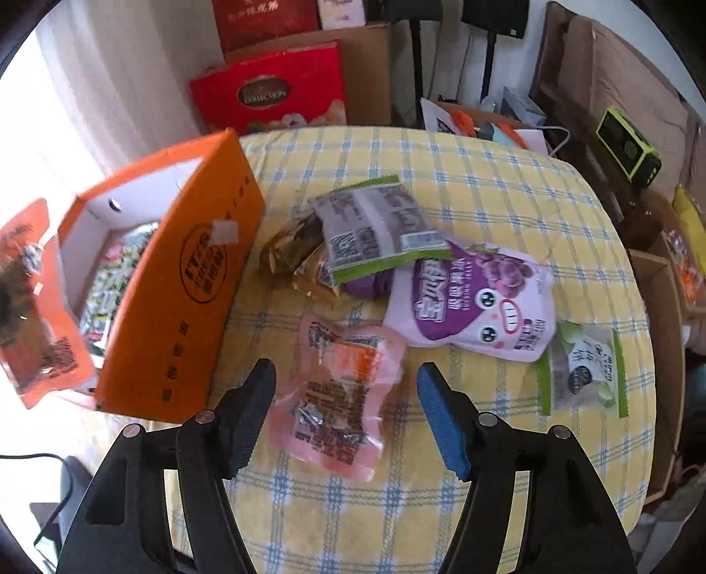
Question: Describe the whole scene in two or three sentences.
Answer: A table with a checked cloth holds several small wrapped packets and an open orange box. Two dark gripper fingers reach in from the bottom of the view. Behind the table are red boxes, black stands and a cushioned seat.

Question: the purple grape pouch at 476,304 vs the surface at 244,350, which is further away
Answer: surface at 244,350

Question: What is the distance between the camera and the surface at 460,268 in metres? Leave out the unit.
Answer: 0.139

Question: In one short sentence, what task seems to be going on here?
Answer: The gripper seems to be about to pick up a snack packet from the table.

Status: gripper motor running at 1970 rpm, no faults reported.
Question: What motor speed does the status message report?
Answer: 1970 rpm

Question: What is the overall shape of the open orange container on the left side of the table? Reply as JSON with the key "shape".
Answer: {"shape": "rectangular box"}

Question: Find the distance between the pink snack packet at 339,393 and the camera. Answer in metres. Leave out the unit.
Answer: 0.131

